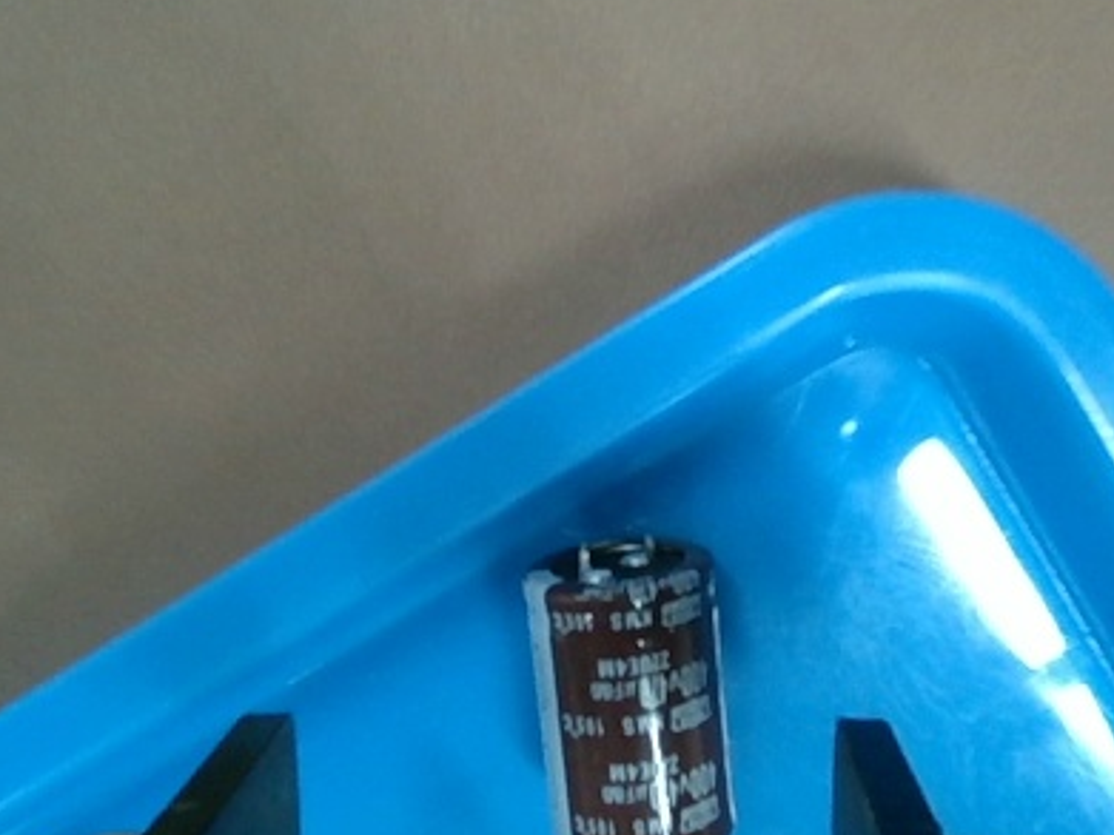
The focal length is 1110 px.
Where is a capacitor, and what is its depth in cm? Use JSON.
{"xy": [631, 708], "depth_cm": 16.5}
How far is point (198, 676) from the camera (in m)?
0.163
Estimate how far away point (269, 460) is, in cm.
19.2
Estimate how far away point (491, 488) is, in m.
0.159
